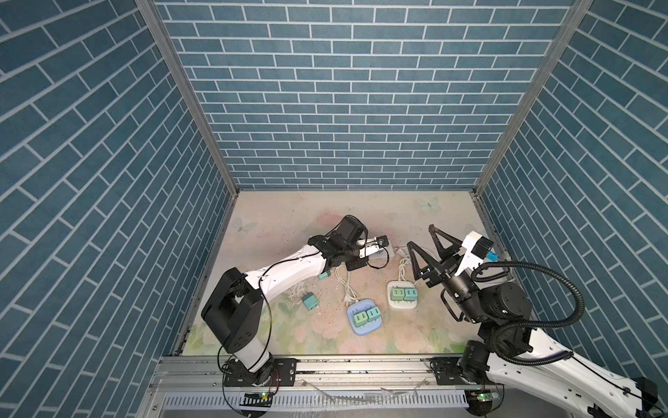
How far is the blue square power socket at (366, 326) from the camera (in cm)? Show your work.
True size ~ 10.5 cm
Edges: (349, 328), (382, 324)
Size in the image = sqrt((382 - 349)**2 + (328 - 324)**2) = 33 px
Focal length ~ 260 px
Distance from the camera = focal length * true size / size in the image = 260 * 10.5 / 33 = 82.7 cm
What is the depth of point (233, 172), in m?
1.187
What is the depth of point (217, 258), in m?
1.006
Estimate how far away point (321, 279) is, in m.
0.938
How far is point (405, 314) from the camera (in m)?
0.865
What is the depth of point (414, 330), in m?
0.838
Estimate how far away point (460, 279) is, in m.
0.528
